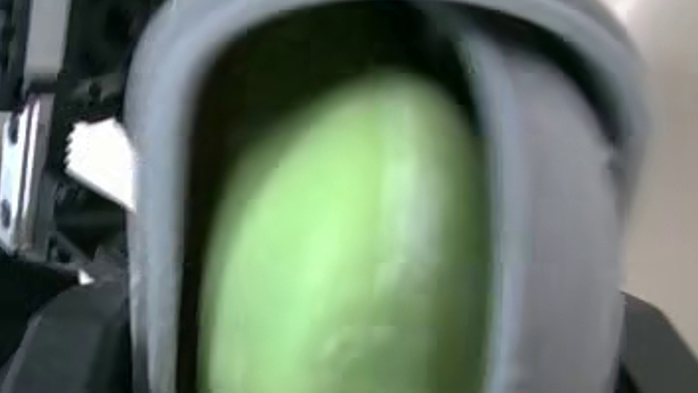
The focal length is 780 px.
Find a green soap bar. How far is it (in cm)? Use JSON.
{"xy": [345, 328], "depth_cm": 5.7}
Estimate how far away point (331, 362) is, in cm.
5.6
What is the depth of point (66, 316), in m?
0.075
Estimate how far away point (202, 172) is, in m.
0.064
